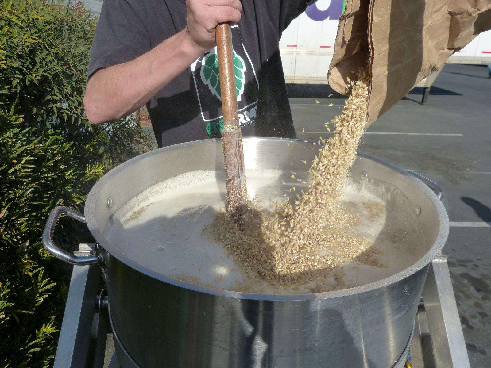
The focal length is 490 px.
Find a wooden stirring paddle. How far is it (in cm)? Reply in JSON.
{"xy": [230, 127], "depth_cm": 95.8}
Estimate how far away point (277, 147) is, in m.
1.187
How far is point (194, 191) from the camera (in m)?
1.180
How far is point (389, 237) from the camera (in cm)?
101.5
